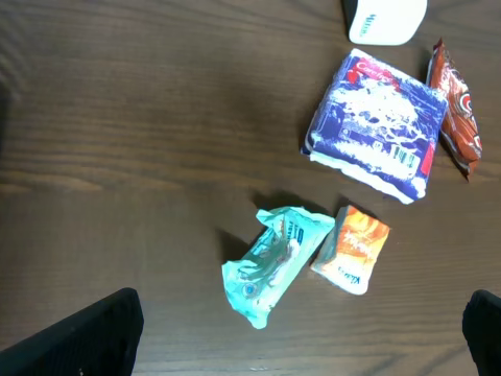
L/R offset from the jaws to the snack packet at (351, 250): 1.9 inches right
jaw tip to the teal packet at (258, 276) distance: 8.2 inches
the snack packet at (351, 250) forward separation from the jaw tips along the tool axis: 7.6 inches
